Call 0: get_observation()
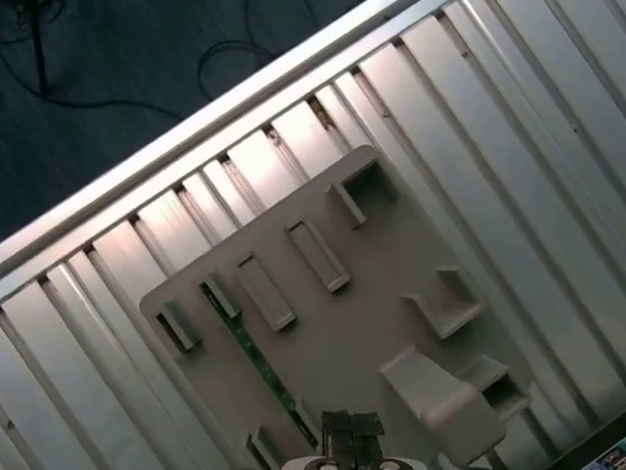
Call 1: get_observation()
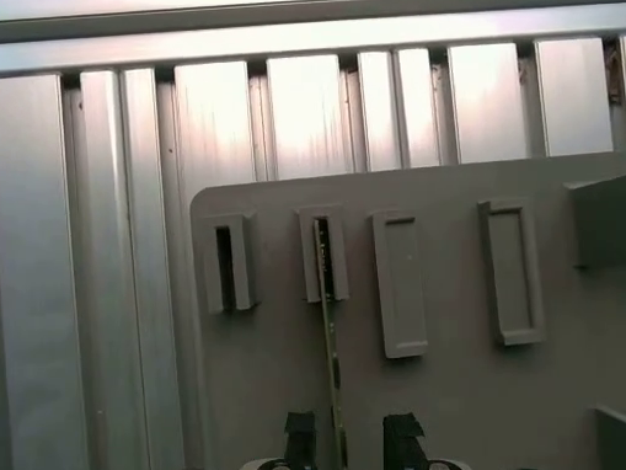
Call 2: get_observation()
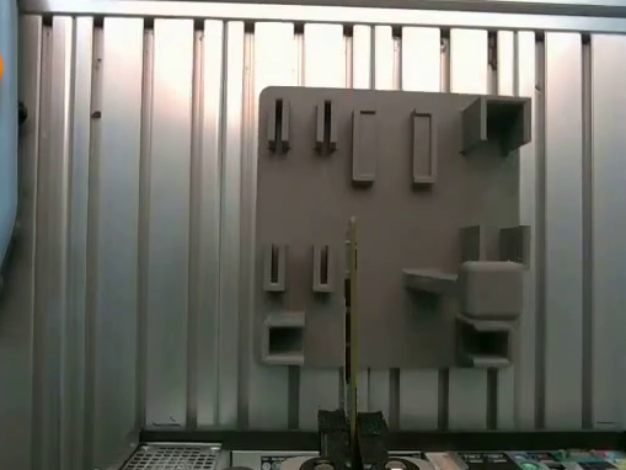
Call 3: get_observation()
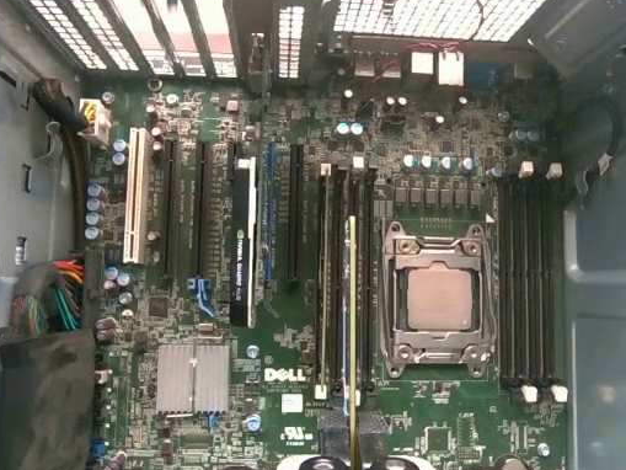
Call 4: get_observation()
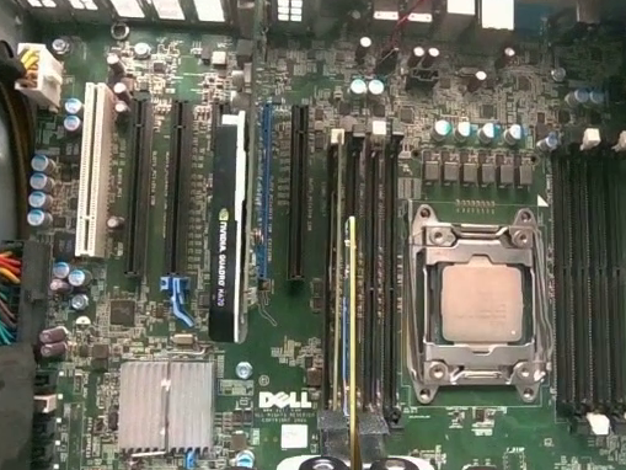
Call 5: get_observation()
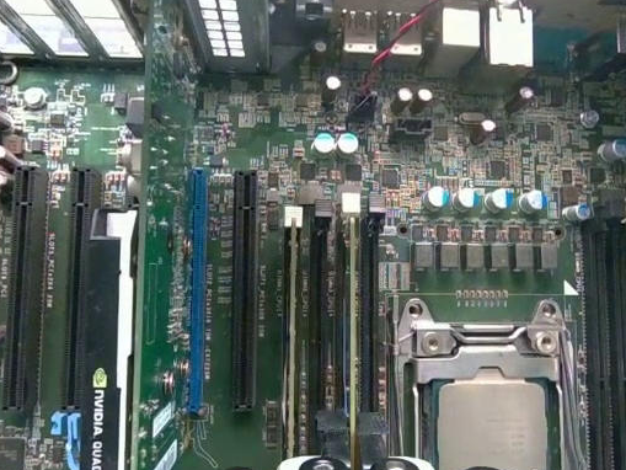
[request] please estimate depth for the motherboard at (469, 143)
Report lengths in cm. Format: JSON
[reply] {"result_cm": 20.4}
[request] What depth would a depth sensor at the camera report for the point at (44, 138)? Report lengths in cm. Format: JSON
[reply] {"result_cm": 19.3}
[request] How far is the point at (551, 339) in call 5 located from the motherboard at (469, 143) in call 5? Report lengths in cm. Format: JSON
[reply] {"result_cm": 8.6}
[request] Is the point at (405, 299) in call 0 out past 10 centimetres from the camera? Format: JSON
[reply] {"result": true}
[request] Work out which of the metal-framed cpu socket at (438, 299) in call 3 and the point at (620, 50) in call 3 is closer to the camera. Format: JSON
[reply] {"result": "point at (620, 50) in call 3"}
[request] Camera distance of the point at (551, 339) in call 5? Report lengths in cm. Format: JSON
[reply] {"result_cm": 19.1}
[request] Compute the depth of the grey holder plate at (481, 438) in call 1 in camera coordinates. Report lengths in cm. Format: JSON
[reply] {"result_cm": 19.9}
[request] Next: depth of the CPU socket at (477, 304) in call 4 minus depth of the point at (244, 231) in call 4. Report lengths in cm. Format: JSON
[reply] {"result_cm": 6.6}
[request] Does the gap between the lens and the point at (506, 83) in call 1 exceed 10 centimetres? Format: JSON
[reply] {"result": true}
